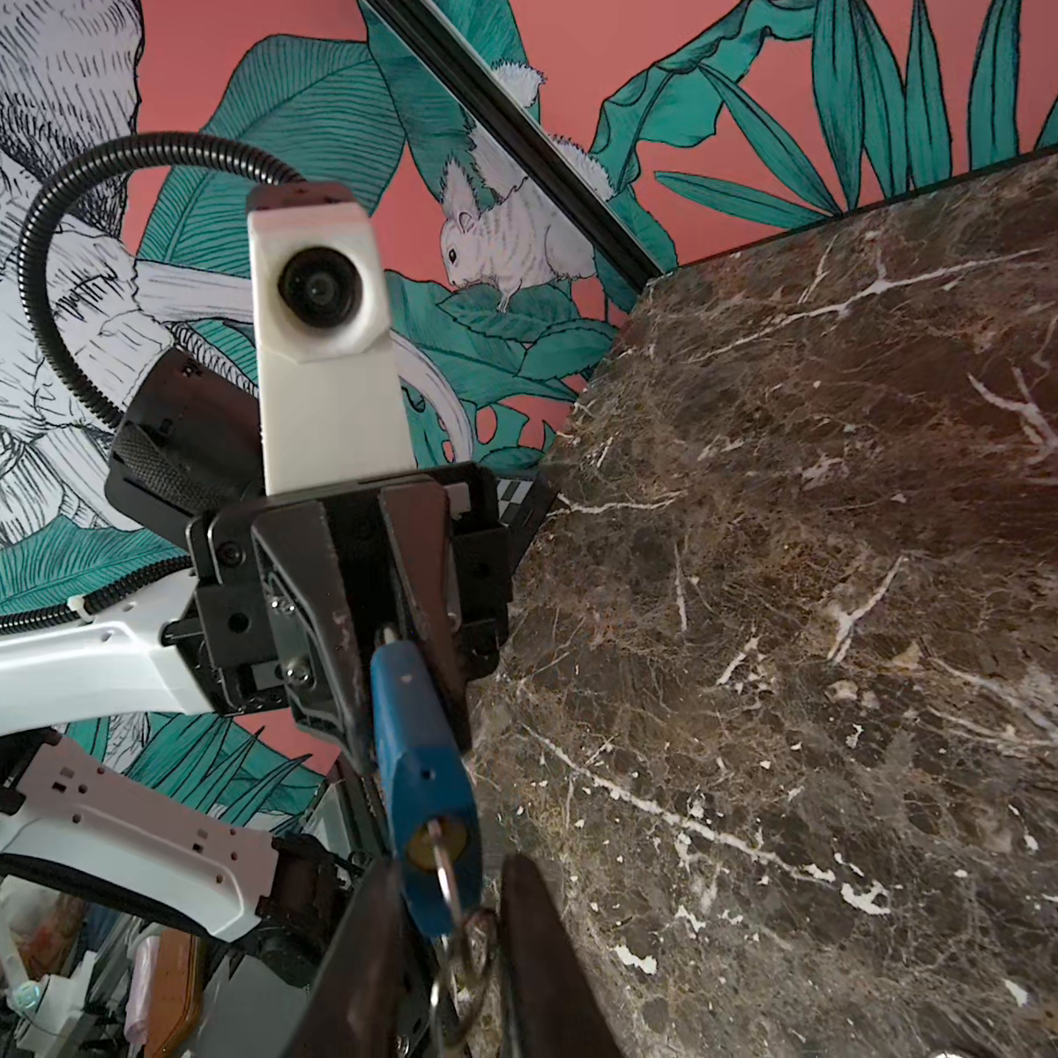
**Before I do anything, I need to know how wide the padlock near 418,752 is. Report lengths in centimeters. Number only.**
1.4

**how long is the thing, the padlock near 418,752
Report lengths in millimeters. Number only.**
49

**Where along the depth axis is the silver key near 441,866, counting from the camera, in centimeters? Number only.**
8.9

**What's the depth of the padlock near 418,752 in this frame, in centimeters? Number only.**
9.4

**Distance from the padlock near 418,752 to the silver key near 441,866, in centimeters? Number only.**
1.6

